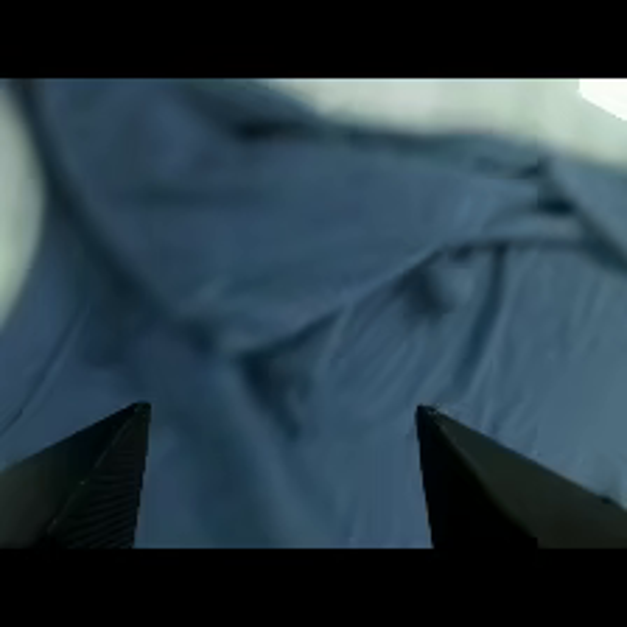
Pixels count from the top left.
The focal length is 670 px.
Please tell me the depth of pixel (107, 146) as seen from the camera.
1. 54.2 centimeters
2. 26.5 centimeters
2.
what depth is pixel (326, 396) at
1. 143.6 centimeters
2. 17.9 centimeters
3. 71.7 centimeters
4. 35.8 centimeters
4.
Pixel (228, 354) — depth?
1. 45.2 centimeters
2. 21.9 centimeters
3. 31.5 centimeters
3.
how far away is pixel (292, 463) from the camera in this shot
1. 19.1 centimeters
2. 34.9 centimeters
2.
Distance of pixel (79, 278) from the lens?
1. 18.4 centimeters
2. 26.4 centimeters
2.
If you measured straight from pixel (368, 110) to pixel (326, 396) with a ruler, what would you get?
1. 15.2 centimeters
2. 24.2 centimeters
1.
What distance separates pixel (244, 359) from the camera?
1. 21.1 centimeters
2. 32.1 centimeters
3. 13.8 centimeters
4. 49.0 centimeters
2.
